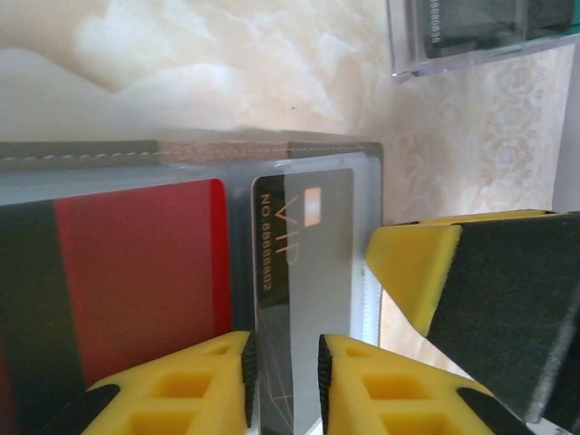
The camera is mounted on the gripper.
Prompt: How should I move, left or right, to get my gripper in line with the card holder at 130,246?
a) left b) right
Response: a) left

